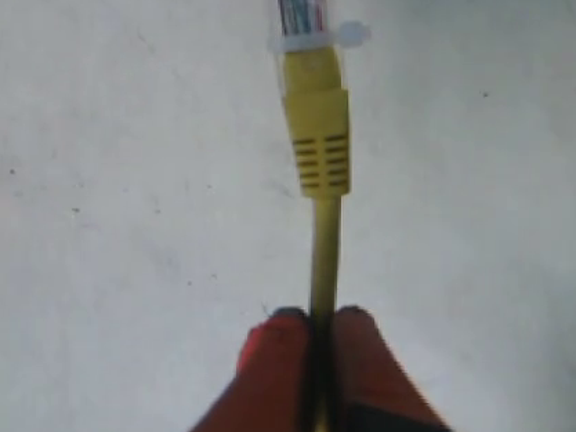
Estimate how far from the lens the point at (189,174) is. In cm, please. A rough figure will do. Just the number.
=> 21
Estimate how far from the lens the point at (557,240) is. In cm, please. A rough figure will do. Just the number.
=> 19
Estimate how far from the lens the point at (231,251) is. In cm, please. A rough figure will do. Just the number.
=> 21
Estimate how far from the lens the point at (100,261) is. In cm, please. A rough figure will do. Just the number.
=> 22
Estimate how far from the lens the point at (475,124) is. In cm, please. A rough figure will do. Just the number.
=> 19
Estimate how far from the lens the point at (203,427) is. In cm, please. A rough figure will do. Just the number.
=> 8
